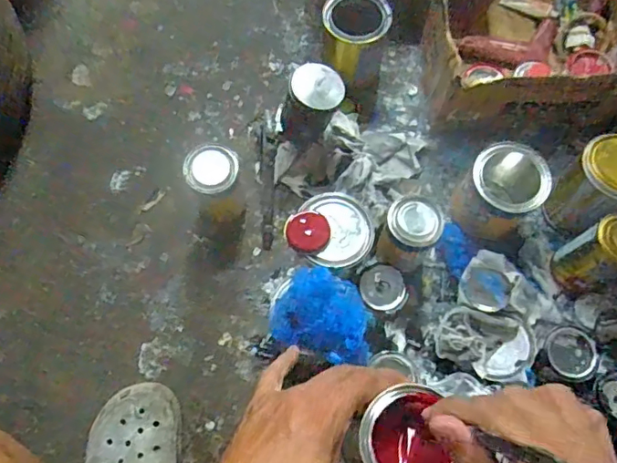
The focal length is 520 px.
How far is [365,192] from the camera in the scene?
30.20 inches

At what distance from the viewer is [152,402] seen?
2.214 ft

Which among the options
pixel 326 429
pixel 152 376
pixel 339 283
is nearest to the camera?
pixel 326 429

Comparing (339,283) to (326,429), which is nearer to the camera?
(326,429)

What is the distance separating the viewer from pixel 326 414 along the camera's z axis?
345 mm

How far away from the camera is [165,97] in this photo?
905mm

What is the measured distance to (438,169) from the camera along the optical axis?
858mm

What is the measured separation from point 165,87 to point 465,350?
0.653m

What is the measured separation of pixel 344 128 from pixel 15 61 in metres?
0.531

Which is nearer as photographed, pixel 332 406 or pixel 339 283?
pixel 332 406

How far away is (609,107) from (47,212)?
88.3 cm

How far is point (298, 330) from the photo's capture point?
23.93 inches

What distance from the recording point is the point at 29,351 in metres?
0.751

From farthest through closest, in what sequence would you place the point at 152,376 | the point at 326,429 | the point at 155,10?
1. the point at 155,10
2. the point at 152,376
3. the point at 326,429

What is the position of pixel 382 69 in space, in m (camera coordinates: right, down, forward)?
(0.132, -0.288, 0.928)

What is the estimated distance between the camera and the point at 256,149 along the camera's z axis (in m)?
0.861

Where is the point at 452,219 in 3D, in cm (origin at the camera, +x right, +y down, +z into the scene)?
(22.7, -1.9, 82.4)

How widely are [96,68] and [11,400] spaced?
1.836ft

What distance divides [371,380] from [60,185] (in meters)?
0.668

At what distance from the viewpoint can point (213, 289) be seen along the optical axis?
78.7 cm

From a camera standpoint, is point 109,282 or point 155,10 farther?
point 155,10

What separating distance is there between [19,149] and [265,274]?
1.502 ft

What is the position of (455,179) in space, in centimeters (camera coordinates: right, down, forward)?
(24.0, -8.5, 84.9)
